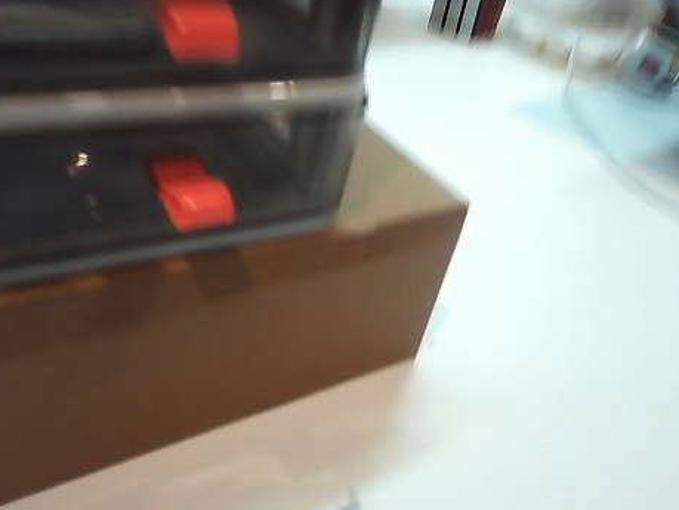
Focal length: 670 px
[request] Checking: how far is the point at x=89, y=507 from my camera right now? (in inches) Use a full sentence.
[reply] The point at x=89, y=507 is at a depth of 9.5 inches.
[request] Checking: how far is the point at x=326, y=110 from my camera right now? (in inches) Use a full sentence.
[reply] The point at x=326, y=110 is at a depth of 9.2 inches.
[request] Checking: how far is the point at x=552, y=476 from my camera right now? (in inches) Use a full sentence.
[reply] The point at x=552, y=476 is at a depth of 11.6 inches.
